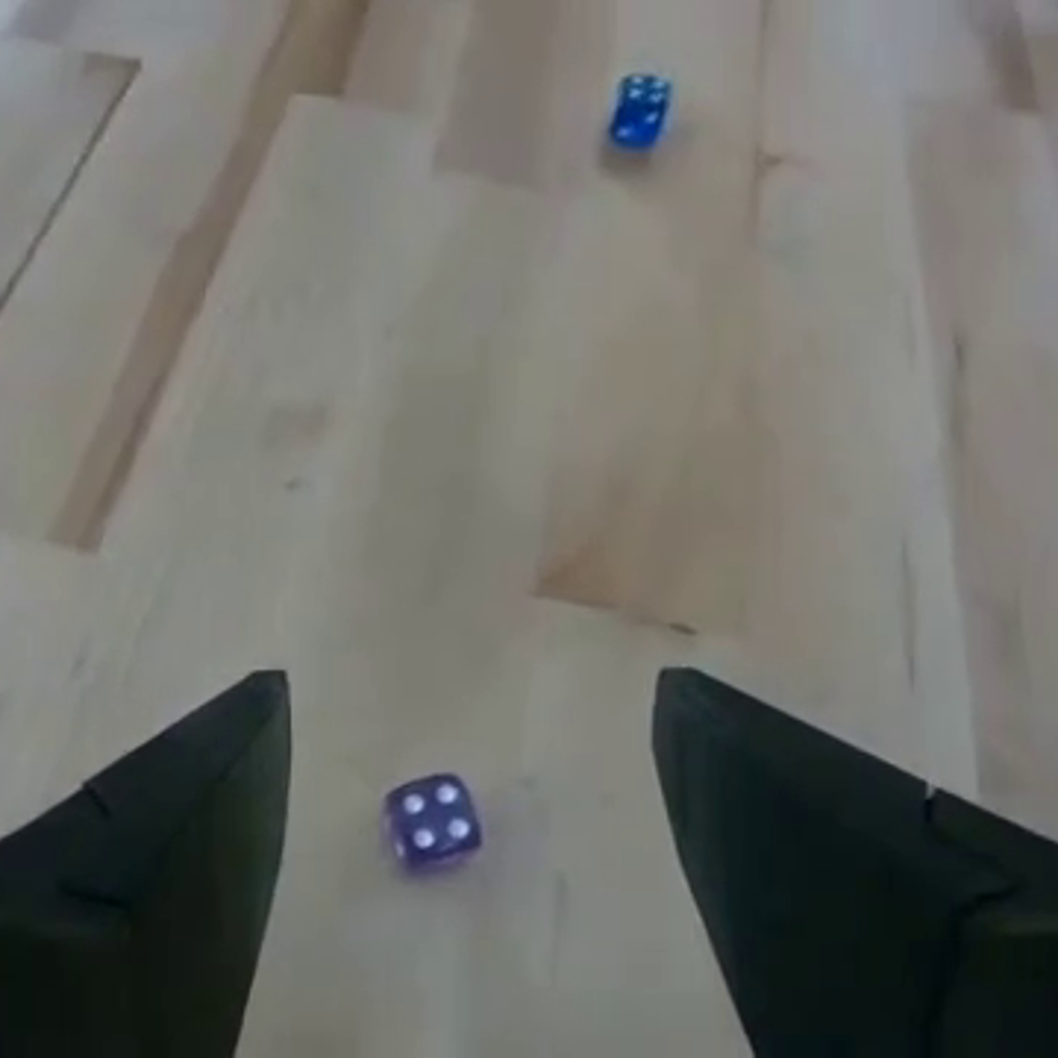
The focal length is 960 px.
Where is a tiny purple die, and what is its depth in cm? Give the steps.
Location: (430, 824)
Opposite edges: (419, 781), (447, 864)
Apparent span = √((447 − 419)² + (864 − 781)²) = 88 px
Real span ≈ 1.4 cm
Distance = focal length × real span / apparent span = 960 × 1.4 / 88 = 15.3 cm
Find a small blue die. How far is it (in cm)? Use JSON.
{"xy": [639, 110], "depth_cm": 26.0}
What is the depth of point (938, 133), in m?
0.28
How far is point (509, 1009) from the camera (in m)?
0.15
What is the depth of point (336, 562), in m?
0.19
